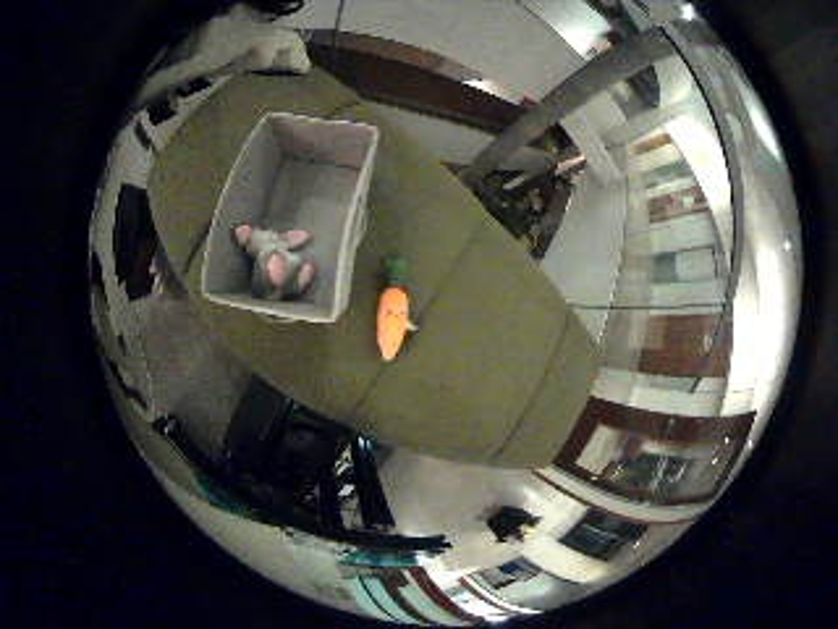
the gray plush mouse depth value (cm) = 27.0
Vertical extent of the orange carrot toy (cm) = 6.4
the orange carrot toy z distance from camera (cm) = 38.7
